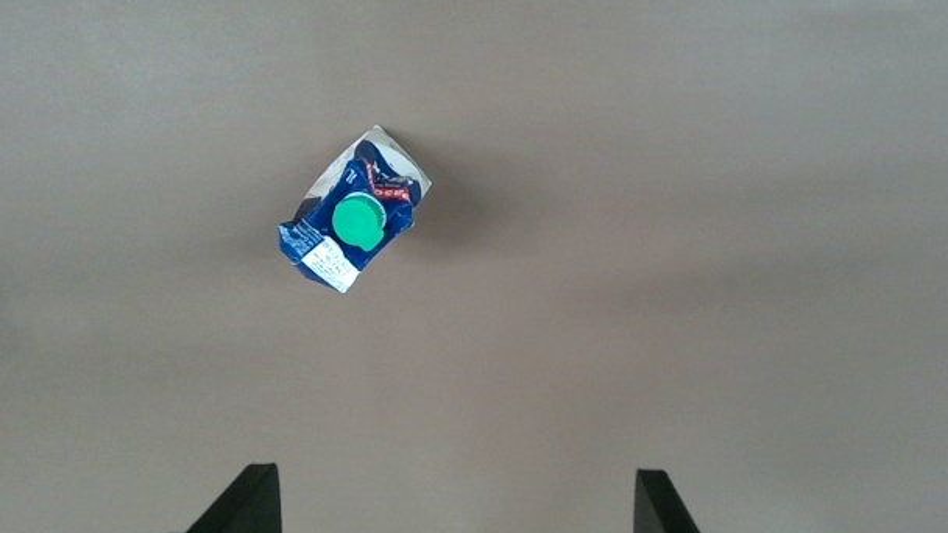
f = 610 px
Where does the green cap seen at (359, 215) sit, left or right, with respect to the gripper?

Going by the photo, left.

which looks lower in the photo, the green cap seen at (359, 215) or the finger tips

In the photo, the finger tips appear lower than the green cap seen at (359, 215).

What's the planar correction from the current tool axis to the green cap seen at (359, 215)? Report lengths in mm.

The gripper should go 79 mm left and 64 mm up.

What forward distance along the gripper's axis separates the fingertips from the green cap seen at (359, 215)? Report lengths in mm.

233 mm or so.

